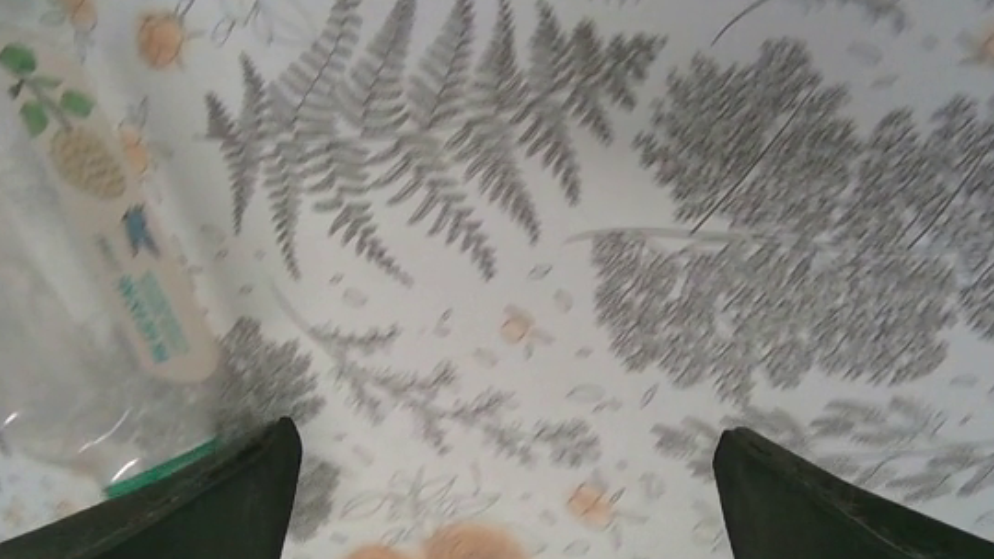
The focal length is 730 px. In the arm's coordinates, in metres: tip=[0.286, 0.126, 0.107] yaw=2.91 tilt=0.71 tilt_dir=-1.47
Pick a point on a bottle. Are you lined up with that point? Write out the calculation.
Bottle: at (81, 339)
Where the gripper would land, going straight down: (586, 345)
Offset right in the picture ≈ -0.204 m
Offset up in the picture ≈ -0.008 m
Picture right, in the arm's axes = (cos(yaw), sin(yaw)) = (cos(2.91), sin(2.91)) = (-0.973, 0.230)
Picture up, in the arm's axes = (-sin(yaw), cos(yaw)) = (-0.230, -0.973)
Move = offset right × picture right + offset up × picture up = -0.204 × (-0.973, 0.230) + (-0.008) × (-0.230, -0.973) = (0.200, -0.039) m
Target = tip + move = (0.286, 0.126) + (0.200, -0.039) = (0.486, 0.087) m
Length of the move = √(0.200² + (-0.039)²) = 0.204 m
Lined up (within 0.02 m)? 0.204 ≥ 0.02, so no
